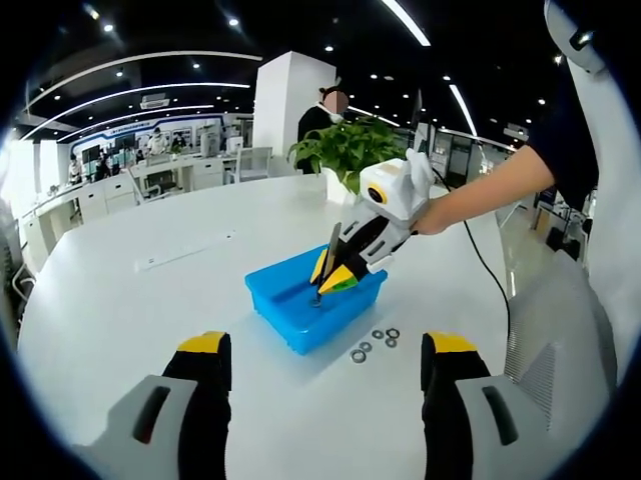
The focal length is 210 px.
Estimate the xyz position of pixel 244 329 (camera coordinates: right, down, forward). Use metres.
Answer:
(-0.103, 0.115, 0.243)

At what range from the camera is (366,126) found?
665 millimetres

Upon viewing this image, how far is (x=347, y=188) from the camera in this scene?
2.319 ft

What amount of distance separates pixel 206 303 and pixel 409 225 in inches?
11.78

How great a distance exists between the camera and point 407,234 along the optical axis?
237 mm

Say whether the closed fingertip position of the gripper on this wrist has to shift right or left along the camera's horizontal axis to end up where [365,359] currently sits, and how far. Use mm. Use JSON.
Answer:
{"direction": "right", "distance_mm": 44}

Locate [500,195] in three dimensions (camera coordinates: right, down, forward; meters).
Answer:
(0.237, -0.061, 0.208)

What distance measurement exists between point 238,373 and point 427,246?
509mm

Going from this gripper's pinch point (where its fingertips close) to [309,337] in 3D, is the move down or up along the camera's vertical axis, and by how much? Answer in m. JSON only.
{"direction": "down", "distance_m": 0.044}

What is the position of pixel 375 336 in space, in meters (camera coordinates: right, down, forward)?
(0.066, 0.126, 0.252)

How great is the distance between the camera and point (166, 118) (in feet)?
12.271

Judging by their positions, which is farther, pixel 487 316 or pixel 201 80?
pixel 201 80

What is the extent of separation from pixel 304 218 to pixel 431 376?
0.567 meters

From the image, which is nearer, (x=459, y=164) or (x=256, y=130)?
(x=256, y=130)

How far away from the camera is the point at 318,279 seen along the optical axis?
0.262m

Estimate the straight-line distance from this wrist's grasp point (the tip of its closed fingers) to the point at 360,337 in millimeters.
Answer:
156

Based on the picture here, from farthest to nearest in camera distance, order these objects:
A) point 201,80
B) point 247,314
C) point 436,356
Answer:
point 201,80 → point 247,314 → point 436,356

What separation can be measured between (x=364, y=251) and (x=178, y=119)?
20.783 feet

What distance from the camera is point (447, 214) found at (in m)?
0.249

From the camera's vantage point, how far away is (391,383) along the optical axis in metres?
0.188

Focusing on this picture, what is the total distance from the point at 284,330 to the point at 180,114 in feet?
21.427

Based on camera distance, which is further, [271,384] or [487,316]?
[487,316]

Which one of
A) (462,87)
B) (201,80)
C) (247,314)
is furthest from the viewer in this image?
(201,80)

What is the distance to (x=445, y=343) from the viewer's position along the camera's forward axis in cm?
8.7

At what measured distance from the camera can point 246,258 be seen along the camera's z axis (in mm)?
397

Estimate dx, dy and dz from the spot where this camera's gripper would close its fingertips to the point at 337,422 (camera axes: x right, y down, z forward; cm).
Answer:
(0.8, 11.5, 3.0)

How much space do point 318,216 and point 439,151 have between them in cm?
569.0
